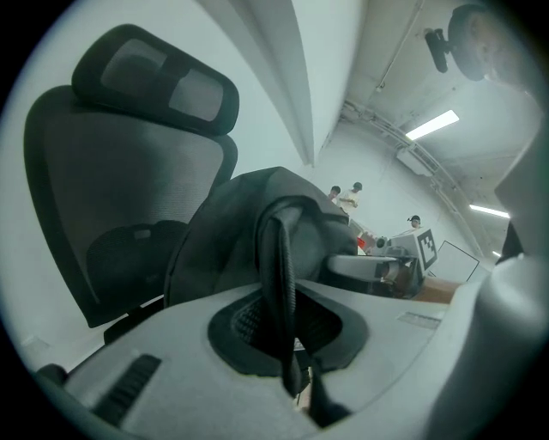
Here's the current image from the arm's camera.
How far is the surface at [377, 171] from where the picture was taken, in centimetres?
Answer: 290.9 centimetres
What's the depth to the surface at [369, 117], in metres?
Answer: 2.211 metres
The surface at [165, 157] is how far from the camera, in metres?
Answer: 0.237 metres
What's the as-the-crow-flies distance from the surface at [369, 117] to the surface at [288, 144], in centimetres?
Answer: 282.4 centimetres
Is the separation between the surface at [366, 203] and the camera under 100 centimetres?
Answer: No
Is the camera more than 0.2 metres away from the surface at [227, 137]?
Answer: Yes
